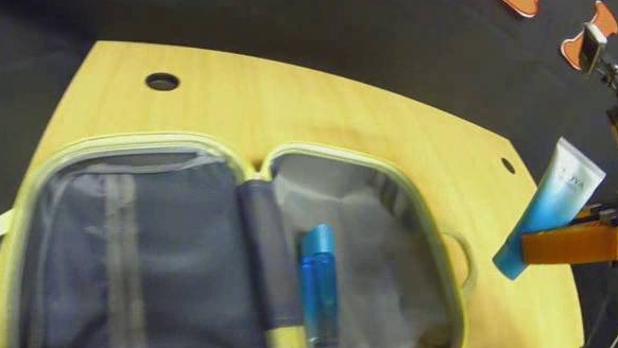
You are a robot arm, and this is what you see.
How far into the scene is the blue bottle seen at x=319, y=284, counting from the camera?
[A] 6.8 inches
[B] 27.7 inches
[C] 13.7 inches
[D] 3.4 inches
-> [C] 13.7 inches
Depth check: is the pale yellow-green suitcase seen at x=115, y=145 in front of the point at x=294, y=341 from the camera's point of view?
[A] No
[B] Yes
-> [A] No
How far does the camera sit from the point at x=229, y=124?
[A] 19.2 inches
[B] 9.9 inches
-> [A] 19.2 inches
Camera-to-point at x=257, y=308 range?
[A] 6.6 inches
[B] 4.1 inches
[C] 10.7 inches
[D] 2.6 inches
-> [C] 10.7 inches
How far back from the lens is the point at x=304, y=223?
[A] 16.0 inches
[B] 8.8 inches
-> [A] 16.0 inches
